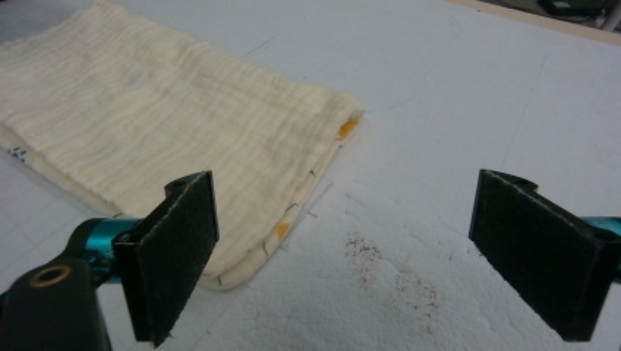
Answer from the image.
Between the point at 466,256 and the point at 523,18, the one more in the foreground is the point at 466,256.
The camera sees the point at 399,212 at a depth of 166 mm.
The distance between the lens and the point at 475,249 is 152 mm.
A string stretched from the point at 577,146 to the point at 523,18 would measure 177 mm.
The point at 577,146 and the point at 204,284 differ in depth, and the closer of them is the point at 204,284.
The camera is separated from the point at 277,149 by 195 mm.
